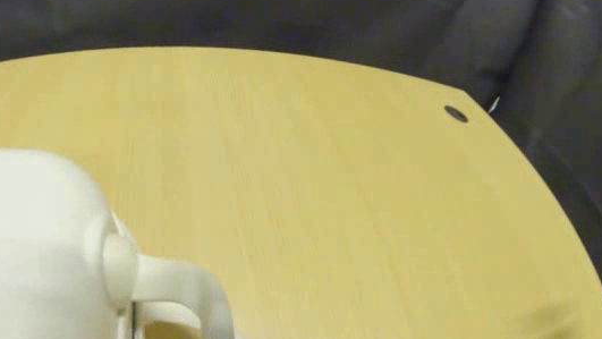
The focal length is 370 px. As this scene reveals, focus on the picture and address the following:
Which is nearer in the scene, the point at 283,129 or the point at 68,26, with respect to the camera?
the point at 283,129

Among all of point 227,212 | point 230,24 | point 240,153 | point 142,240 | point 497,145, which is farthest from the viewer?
point 230,24

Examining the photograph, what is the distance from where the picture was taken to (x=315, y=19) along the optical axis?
826 mm

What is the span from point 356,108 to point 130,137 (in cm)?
35.2

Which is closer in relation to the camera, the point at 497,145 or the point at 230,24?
the point at 497,145

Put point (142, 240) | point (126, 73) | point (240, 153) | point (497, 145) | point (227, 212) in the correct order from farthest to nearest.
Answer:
1. point (497, 145)
2. point (126, 73)
3. point (240, 153)
4. point (227, 212)
5. point (142, 240)

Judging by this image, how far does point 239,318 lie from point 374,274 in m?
0.140

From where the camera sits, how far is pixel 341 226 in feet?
1.207

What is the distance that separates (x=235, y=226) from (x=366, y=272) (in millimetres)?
135

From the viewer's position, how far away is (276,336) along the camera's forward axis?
9.85 inches

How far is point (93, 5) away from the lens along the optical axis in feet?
2.202

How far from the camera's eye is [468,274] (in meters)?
0.359

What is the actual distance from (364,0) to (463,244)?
2.308 feet

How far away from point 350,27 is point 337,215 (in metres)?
0.671

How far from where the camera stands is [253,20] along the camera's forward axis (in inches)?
31.47

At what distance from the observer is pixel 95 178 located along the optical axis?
337 mm

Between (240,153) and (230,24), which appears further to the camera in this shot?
(230,24)

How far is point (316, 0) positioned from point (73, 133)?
66.3 centimetres

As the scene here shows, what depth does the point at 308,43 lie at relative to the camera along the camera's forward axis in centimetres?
86.5

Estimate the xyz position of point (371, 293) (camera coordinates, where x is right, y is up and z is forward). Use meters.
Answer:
(0.068, -0.122, 0.309)

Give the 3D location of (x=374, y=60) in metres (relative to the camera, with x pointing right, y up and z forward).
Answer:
(0.208, 0.335, 0.927)

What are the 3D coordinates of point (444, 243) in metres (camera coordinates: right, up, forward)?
(0.168, -0.084, 0.387)

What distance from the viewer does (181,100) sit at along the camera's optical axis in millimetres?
496
